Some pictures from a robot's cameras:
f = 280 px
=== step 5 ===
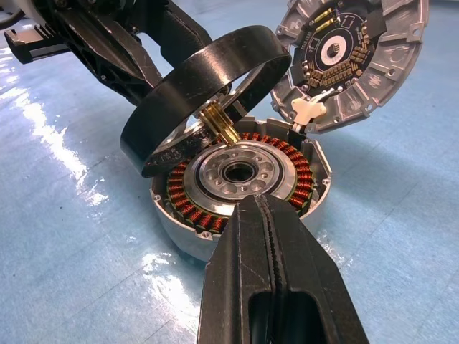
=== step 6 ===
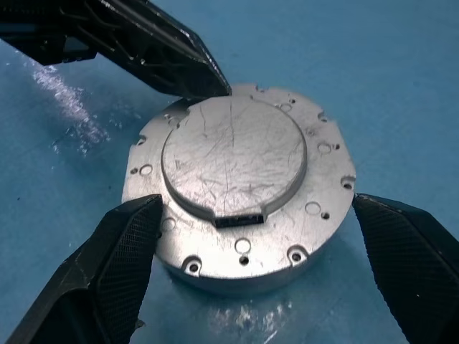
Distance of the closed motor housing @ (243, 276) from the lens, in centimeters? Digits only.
8.7
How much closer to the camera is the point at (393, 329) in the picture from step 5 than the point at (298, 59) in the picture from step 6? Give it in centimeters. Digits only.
9.4
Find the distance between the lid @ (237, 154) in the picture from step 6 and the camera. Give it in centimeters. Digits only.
10.5
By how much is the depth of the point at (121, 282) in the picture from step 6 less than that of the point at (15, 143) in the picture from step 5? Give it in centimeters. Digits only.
18.1
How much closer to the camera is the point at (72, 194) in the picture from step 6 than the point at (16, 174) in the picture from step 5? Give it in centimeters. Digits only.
6.4
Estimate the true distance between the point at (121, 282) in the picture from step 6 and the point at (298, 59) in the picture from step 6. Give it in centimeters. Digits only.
19.9
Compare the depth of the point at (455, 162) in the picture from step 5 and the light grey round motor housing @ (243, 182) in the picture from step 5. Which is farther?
point at (455, 162) in the picture from step 5
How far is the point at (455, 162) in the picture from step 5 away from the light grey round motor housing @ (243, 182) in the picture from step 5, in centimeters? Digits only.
15.9
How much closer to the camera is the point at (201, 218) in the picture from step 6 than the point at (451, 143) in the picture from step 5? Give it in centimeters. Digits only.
11.3
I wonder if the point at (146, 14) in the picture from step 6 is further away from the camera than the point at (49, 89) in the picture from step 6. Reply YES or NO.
NO
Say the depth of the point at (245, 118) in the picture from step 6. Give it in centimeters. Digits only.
11.4
